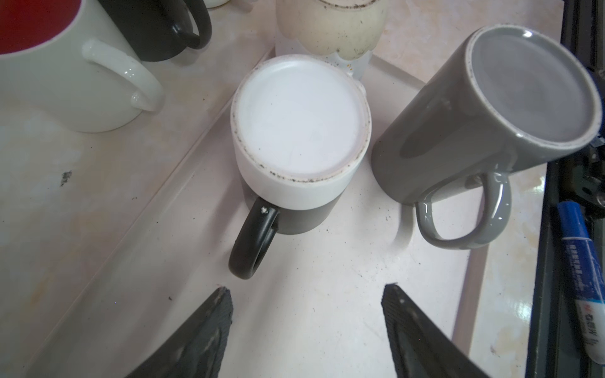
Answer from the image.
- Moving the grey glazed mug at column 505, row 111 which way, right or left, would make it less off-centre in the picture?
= left
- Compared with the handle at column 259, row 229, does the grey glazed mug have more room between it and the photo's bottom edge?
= yes
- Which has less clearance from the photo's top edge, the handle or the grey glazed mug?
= the grey glazed mug
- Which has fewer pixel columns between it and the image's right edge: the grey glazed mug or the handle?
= the grey glazed mug
